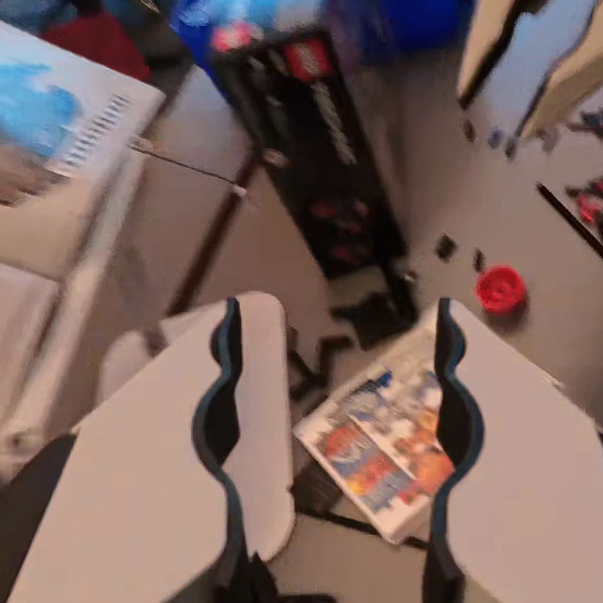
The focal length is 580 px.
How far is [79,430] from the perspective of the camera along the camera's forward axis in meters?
0.093

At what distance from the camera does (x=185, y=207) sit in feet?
2.027

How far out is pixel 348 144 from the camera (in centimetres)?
38.1

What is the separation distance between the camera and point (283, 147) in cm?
38.3

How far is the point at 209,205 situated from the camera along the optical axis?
1.985ft

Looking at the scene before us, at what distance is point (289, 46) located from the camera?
33.5 centimetres

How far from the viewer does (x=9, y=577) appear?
0.225 ft

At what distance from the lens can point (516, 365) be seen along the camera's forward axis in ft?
0.345

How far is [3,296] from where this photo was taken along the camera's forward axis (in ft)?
0.867
